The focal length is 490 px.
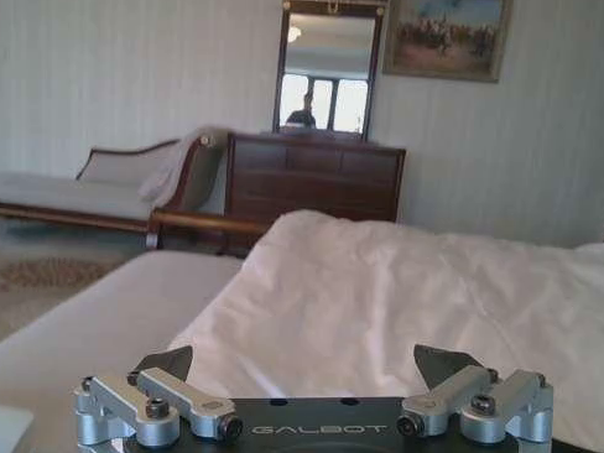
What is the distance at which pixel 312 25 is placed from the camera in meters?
3.501

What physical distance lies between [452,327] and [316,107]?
2.989 meters

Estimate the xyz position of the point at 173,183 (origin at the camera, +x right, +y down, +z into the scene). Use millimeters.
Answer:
(-817, -270, 3078)

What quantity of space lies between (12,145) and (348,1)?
2.838 metres

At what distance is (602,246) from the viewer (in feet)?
5.539

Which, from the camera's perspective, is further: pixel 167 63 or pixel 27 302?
pixel 167 63

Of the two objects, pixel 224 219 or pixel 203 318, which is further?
pixel 224 219

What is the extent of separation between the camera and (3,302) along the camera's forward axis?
2.221 m

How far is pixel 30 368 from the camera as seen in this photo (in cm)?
85.9

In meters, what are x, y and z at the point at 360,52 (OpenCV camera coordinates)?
(0.411, -1.230, 3.518)

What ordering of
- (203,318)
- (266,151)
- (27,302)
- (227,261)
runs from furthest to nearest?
(266,151) → (27,302) → (227,261) → (203,318)

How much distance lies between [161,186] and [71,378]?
242.9cm

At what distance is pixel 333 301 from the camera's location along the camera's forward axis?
0.872 meters

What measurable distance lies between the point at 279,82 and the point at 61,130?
178.1 cm

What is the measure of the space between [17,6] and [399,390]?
4270 millimetres

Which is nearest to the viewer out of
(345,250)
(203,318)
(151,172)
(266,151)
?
(203,318)

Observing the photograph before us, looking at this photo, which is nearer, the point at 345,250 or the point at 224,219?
the point at 345,250

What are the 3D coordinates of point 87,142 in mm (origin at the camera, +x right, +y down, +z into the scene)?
(-1705, -663, 3805)

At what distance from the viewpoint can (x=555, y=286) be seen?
114.0 centimetres

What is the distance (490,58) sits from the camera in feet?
11.469

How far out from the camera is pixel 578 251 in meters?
1.631

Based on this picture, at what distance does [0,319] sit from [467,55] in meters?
3.283

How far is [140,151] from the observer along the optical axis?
3699 millimetres
